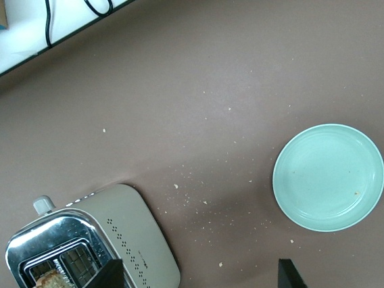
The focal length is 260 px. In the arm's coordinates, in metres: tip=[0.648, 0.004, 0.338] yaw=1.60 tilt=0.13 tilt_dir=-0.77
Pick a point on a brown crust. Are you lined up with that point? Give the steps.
Brown crust: pixel (42, 287)
Where the gripper would land: (230, 165)
Gap right in the picture ≈ -0.245 m
Gap up in the picture ≈ -0.131 m
Picture right, in the arm's axes = (cos(yaw), sin(yaw)) = (cos(1.60), sin(1.60)) = (-0.029, 1.000)
Picture up, in the arm's axes = (-sin(yaw), cos(yaw)) = (-1.000, -0.029)
Move = gap right × picture right + gap up × picture up = -0.245 × (-0.029, 1.000) + (-0.131) × (-1.000, -0.029) = (0.138, -0.241) m
Goal = tip + move = (0.648, 0.004) + (0.138, -0.241) = (0.786, -0.237) m
Length of the move = √(0.138² + (-0.241)²) = 0.278 m
Lined up (within 0.02 m)? 0.278 ≥ 0.02, so no
